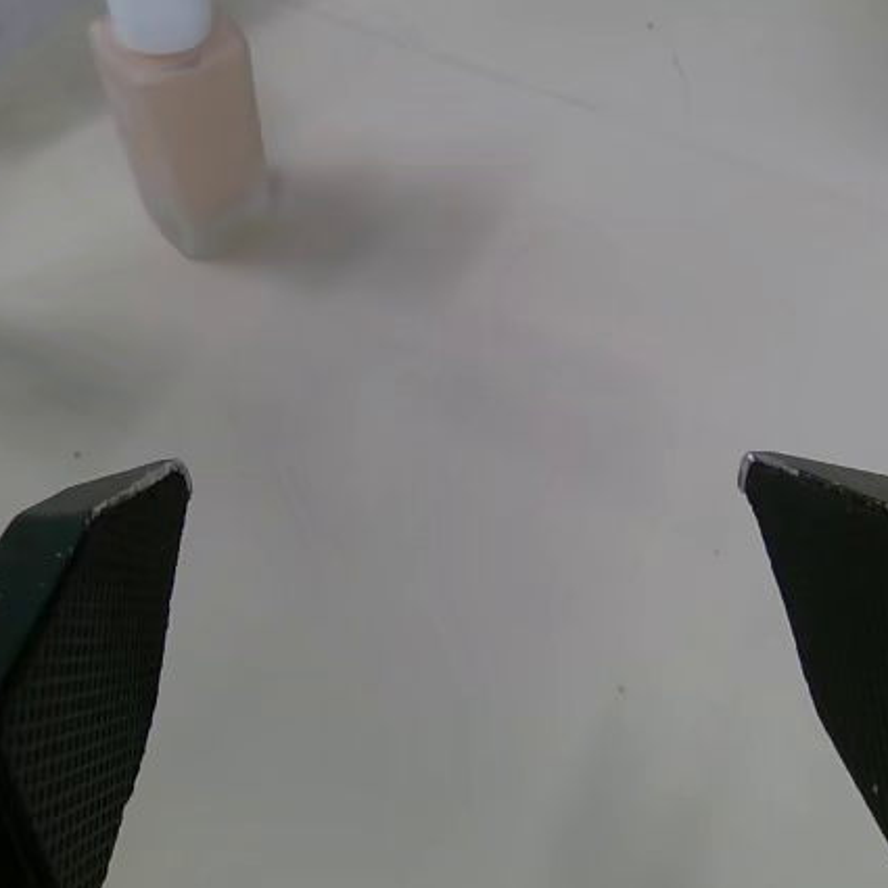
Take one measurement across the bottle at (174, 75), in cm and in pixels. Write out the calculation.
Actual size: about 3.8 cm
Opposite edges: (109, 97), (248, 51)
Apparent size = sqrt((248 - 109)^2 + (97 - 51)^2) = 146 px
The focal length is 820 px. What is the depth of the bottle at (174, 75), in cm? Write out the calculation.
Distance from the camera = focal length * actual size / apparent size = 820 * 3.8 / 146 = 21.3 cm
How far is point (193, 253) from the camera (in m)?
0.241
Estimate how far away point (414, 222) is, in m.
0.248
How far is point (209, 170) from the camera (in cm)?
23.0
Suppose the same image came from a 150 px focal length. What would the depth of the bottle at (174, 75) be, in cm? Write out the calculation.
Distance from the camera = focal length * actual size / apparent size = 150 * 3.8 / 146 = 3.9 cm
